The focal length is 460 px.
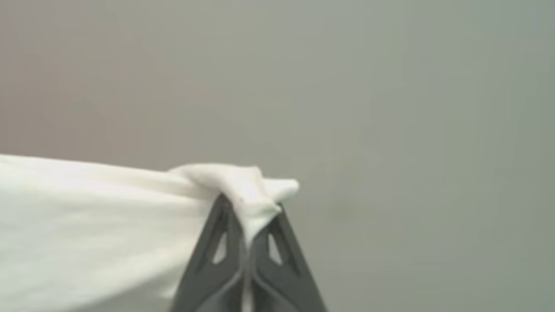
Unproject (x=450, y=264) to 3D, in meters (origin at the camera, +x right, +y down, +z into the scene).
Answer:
(0.139, 0.088, 0.383)

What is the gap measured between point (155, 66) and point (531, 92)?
0.231m

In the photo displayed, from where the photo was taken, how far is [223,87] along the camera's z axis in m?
0.290

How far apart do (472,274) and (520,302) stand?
0.068 meters

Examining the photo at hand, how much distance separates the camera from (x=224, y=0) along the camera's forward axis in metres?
0.260

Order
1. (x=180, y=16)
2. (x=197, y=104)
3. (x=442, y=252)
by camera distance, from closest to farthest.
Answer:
(x=180, y=16)
(x=197, y=104)
(x=442, y=252)

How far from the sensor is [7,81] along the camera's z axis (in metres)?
0.284

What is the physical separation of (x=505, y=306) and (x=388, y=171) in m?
0.198

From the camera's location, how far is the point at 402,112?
0.990 ft

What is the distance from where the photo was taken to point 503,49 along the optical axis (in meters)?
0.279

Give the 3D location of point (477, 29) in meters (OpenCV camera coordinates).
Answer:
(0.113, -0.072, 0.272)

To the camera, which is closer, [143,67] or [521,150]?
[143,67]

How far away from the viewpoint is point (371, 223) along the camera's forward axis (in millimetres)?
356

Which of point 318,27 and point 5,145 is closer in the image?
point 318,27

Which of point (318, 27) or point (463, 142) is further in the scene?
point (463, 142)

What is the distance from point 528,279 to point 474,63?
0.712ft

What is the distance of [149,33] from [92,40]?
36mm

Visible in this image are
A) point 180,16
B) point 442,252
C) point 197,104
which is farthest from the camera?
point 442,252

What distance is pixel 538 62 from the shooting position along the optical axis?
11.19 inches

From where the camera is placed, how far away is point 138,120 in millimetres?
302

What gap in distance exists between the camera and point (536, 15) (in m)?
0.268

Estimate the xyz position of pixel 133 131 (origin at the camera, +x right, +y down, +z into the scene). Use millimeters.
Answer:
(-99, -17, 307)

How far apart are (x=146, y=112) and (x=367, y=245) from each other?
19.9 centimetres
